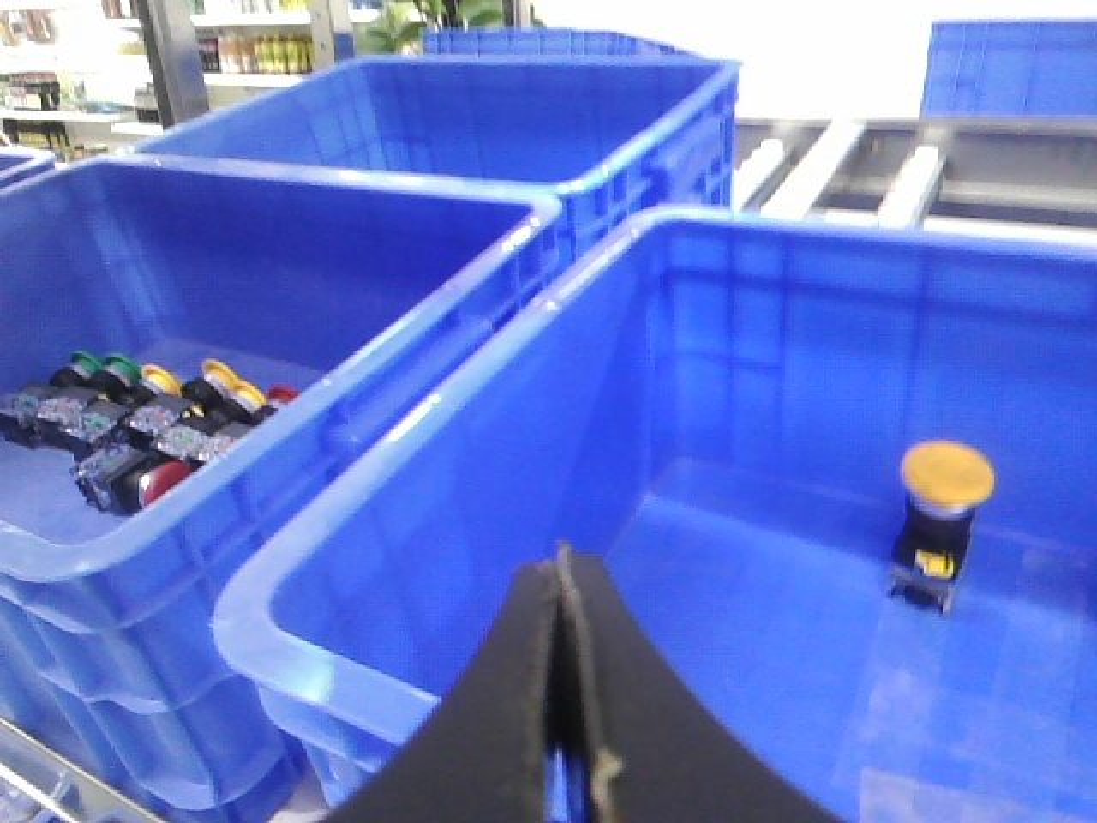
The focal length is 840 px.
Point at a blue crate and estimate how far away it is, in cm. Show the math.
Pixel: (520, 120)
Edge pixels: (244, 157), (731, 157)
Span in pixels = 731 - 244 = 487 px
True span ≈ 44.1 cm
Depth = focal length * true span / span in pixels = 840 * 44.1 / 487 = 76.1 cm
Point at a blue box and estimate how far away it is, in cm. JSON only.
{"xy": [345, 287], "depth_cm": 59.5}
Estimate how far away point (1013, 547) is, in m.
0.436
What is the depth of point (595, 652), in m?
0.087
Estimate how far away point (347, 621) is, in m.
0.275
